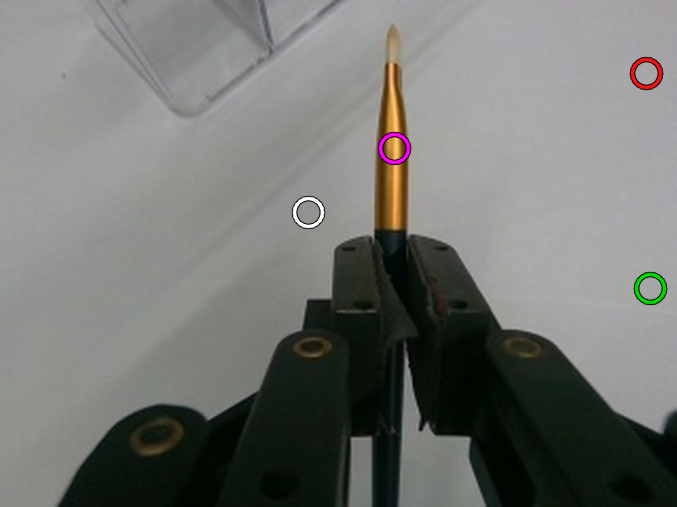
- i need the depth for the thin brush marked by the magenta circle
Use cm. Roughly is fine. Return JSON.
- {"result_cm": 10}
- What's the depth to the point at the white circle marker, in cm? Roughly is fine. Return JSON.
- {"result_cm": 17}
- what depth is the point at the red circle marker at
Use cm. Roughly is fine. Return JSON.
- {"result_cm": 18}
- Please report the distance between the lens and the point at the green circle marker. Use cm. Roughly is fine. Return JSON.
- {"result_cm": 16}
